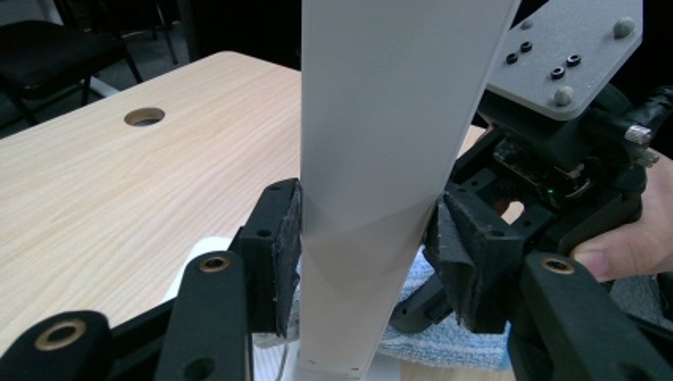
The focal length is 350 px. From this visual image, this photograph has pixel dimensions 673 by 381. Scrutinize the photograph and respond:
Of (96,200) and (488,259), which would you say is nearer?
(488,259)

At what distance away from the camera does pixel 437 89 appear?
0.076 meters

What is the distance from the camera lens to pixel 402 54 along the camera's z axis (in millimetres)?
72

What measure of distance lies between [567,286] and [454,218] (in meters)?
0.031

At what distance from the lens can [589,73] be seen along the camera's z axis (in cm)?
11.6

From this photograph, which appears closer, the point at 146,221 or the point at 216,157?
the point at 146,221

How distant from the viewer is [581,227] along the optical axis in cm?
14.4

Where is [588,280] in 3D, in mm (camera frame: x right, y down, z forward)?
(46, 16, 62)

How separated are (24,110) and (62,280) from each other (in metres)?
0.978

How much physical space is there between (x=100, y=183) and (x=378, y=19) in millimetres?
378

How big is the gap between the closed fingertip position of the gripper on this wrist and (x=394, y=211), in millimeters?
16

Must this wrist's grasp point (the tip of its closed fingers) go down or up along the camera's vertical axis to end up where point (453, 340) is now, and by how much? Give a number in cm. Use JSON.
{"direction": "down", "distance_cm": 7.4}

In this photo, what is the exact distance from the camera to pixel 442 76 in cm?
7.4

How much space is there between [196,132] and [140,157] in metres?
0.073

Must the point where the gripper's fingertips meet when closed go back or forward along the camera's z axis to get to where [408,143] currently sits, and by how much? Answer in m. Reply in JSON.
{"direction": "back", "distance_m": 0.028}

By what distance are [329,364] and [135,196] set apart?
10.22 inches

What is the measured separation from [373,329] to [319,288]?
1.70 inches

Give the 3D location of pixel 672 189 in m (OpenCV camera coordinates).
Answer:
(0.162, -0.001, 0.165)

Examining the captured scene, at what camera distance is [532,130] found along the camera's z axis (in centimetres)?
13.5

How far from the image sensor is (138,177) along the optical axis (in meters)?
0.362

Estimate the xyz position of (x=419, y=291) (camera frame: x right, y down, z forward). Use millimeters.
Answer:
(41, 49, 168)

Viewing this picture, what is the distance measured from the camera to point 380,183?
9.4 cm

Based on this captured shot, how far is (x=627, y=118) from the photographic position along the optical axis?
12.1 centimetres

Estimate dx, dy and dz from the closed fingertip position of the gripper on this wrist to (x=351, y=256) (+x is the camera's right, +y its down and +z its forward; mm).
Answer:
(-4, 16, 9)

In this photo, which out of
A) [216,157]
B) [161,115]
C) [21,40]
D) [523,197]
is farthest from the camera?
[21,40]

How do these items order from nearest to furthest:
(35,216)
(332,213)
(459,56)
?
(459,56)
(332,213)
(35,216)

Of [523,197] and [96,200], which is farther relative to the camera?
[96,200]
